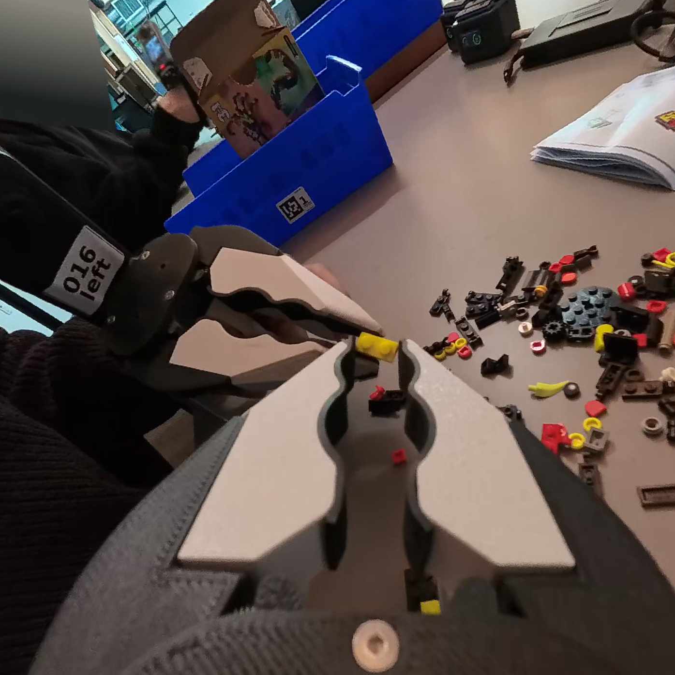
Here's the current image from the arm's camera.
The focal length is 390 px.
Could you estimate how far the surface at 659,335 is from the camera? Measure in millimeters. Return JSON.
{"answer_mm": 182}
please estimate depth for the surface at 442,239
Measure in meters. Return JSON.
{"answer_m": 0.346}
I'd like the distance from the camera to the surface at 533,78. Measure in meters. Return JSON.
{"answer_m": 0.445}
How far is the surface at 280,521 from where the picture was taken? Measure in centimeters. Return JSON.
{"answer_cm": 6.8}
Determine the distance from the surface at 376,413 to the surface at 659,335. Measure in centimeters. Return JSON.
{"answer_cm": 16.6}
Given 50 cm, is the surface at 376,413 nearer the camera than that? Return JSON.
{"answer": true}
